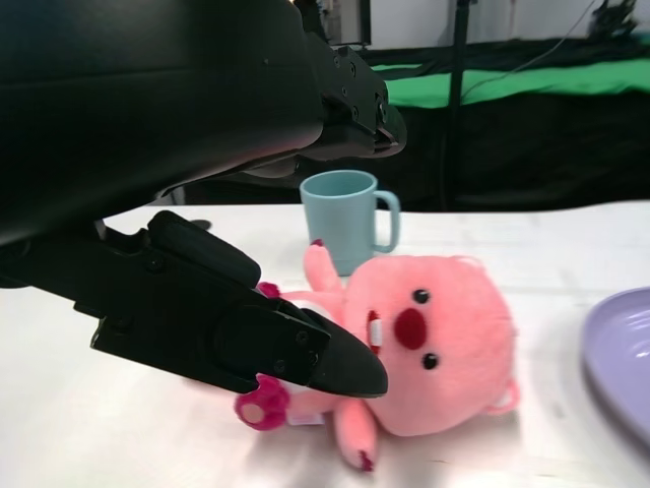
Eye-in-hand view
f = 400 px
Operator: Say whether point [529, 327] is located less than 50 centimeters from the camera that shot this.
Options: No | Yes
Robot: Yes
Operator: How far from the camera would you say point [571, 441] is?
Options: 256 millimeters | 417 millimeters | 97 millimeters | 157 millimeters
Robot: 256 millimeters
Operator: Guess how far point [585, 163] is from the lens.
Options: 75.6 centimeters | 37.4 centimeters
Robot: 75.6 centimeters
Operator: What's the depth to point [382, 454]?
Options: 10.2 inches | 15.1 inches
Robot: 10.2 inches
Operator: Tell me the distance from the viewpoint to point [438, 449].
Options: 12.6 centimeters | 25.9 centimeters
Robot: 25.9 centimeters
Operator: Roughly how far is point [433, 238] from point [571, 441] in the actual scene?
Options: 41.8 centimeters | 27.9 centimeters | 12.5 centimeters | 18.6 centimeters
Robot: 27.9 centimeters
